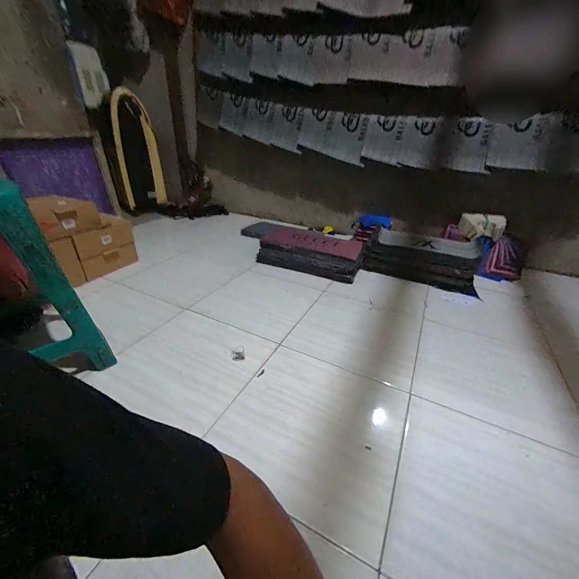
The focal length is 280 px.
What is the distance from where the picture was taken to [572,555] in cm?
47.1

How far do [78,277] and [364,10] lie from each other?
186.6 cm

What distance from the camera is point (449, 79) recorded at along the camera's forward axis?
1.332m

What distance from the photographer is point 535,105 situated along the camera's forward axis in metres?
1.226

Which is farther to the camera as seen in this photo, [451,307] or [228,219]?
[228,219]

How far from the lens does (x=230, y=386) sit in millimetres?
769

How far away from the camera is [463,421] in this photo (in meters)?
0.700

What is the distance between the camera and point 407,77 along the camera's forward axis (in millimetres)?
1392

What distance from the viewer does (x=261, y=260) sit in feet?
4.807

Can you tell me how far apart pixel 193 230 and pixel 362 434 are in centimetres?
170.9

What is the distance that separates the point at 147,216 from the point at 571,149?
8.088 ft

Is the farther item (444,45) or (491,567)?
(444,45)

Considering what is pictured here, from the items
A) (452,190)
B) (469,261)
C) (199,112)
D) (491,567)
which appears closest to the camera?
(491,567)

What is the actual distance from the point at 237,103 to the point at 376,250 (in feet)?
4.157

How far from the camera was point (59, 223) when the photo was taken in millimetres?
1082

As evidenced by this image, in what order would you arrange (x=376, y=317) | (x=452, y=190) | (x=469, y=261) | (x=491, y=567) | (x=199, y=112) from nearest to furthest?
(x=491, y=567)
(x=376, y=317)
(x=469, y=261)
(x=452, y=190)
(x=199, y=112)

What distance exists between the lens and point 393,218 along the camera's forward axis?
1773 millimetres

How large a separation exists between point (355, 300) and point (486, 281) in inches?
28.09

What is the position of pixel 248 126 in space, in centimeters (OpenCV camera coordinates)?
(-26.9, -107.0, 187.0)

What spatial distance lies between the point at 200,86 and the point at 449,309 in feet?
6.252

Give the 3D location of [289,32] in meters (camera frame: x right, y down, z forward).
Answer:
(-0.001, -1.293, 1.432)

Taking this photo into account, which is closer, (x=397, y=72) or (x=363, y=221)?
(x=397, y=72)

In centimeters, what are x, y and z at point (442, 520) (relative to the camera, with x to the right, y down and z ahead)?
(27.7, 41.9, 51.6)
